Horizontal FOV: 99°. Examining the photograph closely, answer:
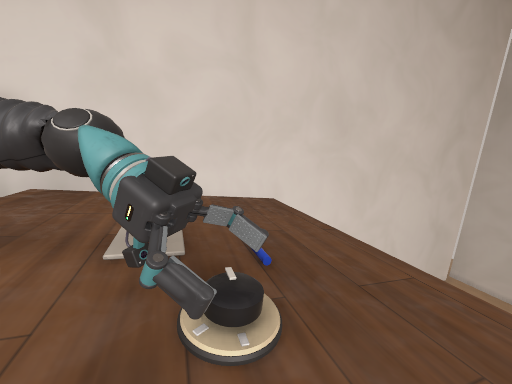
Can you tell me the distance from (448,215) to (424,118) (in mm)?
977

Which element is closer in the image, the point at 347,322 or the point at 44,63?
the point at 347,322

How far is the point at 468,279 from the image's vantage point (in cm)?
215.1

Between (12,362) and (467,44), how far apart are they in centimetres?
269.6

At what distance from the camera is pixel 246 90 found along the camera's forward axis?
45.64 inches

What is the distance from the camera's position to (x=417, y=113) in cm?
163.6

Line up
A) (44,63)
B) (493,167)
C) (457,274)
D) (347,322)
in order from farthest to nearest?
(457,274)
(493,167)
(44,63)
(347,322)

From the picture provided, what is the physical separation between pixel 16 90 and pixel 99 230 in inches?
34.32

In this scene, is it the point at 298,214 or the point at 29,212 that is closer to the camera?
the point at 29,212

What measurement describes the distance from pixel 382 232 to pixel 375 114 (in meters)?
0.904

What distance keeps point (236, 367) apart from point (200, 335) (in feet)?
0.138

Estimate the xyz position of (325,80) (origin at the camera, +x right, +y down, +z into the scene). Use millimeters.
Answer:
(417, -669, 1314)

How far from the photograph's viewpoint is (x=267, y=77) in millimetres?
1186

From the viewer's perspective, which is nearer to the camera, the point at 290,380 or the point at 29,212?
the point at 290,380

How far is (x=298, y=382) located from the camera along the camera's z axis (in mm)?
181

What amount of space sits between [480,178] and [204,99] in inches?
103.80

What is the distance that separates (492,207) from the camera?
2.015 meters

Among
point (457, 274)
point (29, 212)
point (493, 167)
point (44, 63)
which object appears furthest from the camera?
point (457, 274)

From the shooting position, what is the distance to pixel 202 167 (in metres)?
1.151

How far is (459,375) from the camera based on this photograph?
0.204 meters

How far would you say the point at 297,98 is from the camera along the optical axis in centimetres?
127.1

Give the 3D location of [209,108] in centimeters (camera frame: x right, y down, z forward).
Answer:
(-23.6, -42.3, 111.0)

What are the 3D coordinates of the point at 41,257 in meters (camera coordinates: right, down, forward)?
(-0.316, 0.097, 0.323)
